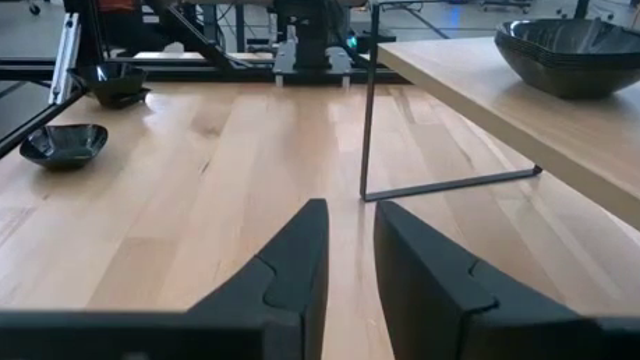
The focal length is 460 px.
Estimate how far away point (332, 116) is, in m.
0.67
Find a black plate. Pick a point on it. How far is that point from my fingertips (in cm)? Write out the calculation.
Where the fingertips would meet: at (354, 228), depth: about 10.9 cm
Black plate: at (60, 147), depth: about 53.7 cm
Ahead = object depth - fingertip depth = 53.7 - 10.9 = 42.8 cm
Right of the fingertips: about -30.7 cm
Down from the fingertips: about -2.3 cm
Straight-line distance = sqrt(ahead^2 + right^2 + down^2) = sqrt(42.8^2 + (-30.7)^2 + (-2.3)^2) = 52.7 cm
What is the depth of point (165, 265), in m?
0.38
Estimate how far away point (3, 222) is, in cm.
42.8
